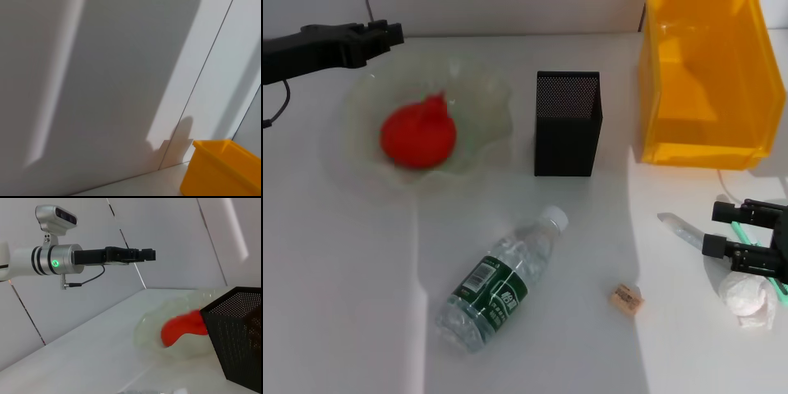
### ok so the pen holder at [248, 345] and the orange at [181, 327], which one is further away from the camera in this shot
The farther one is the orange.

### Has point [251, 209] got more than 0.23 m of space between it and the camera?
yep

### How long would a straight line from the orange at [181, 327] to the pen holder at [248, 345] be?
It comes to 0.201 m.

